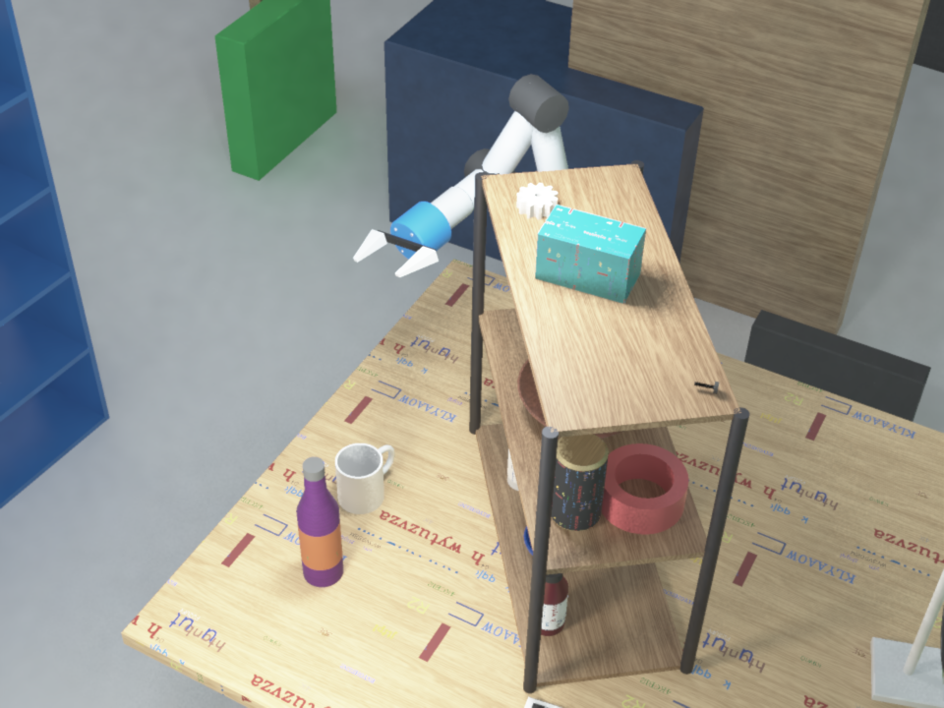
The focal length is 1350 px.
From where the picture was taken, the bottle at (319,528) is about 187 centimeters away.
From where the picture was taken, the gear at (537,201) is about 178 centimeters away.
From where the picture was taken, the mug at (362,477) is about 201 centimeters away.
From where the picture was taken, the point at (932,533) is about 206 centimeters away.
